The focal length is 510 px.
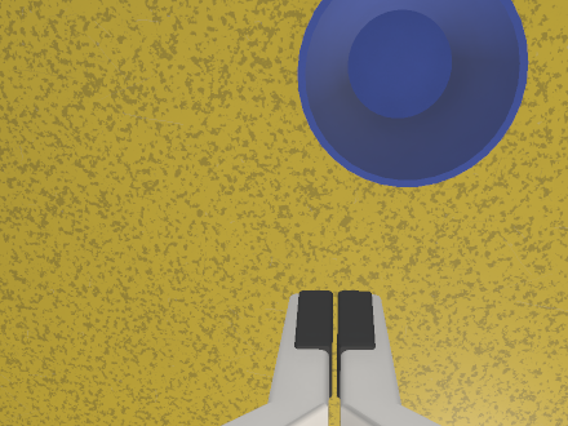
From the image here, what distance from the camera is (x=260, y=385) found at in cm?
35.1

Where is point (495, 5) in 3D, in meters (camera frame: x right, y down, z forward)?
(0.077, -0.076, 0.184)

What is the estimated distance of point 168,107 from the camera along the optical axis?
0.298m

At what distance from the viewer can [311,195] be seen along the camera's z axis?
11.85 inches

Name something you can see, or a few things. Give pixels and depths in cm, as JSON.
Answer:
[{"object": "cup", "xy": [412, 67], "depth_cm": 26.5}]

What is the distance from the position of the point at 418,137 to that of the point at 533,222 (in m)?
0.099

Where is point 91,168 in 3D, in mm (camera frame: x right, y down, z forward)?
(-115, -26, 318)

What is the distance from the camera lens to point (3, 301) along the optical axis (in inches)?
14.18

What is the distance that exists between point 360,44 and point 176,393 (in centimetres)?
26.3

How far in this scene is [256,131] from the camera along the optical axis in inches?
11.57

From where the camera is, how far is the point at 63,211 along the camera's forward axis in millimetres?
330

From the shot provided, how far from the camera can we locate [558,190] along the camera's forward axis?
0.907ft

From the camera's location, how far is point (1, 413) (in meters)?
0.395
